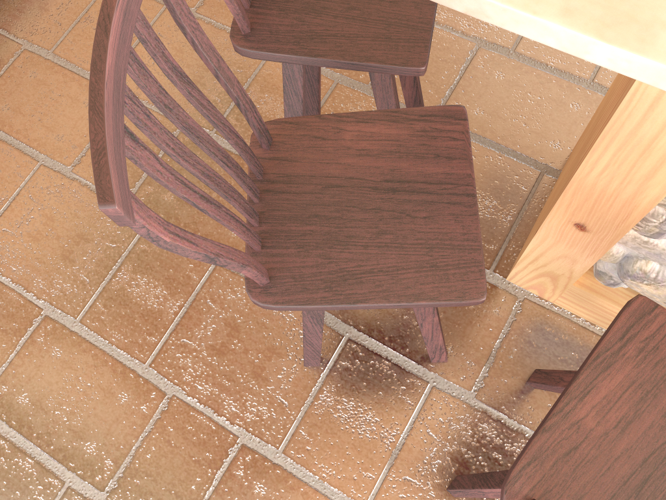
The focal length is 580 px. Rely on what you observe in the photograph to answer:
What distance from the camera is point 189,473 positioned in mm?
1748

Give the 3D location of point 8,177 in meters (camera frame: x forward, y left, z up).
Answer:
(2.17, 1.22, 0.27)

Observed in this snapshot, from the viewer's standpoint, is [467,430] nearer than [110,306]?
Yes

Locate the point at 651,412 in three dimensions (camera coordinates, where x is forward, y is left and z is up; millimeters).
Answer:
(896, -495, -252)

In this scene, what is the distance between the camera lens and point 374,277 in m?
1.01

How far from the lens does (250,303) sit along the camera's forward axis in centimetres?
191

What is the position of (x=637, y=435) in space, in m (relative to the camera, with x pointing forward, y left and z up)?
(0.89, -0.47, -0.29)

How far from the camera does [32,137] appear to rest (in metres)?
2.22

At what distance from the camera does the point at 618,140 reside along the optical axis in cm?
101

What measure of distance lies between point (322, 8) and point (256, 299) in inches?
25.3

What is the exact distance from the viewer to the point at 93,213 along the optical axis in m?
2.08

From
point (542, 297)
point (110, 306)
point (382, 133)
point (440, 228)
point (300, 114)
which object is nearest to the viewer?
point (440, 228)

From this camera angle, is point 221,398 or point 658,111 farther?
point 221,398

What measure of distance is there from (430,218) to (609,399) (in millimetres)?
412

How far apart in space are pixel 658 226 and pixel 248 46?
960 mm

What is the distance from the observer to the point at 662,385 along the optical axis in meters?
0.91

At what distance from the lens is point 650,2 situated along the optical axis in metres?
0.67

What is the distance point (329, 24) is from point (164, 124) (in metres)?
1.16

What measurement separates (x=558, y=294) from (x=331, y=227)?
98 cm

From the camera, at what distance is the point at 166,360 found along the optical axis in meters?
1.87

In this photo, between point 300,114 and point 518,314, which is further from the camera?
point 518,314

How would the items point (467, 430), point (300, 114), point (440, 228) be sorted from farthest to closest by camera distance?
1. point (467, 430)
2. point (300, 114)
3. point (440, 228)

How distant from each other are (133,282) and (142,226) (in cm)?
140
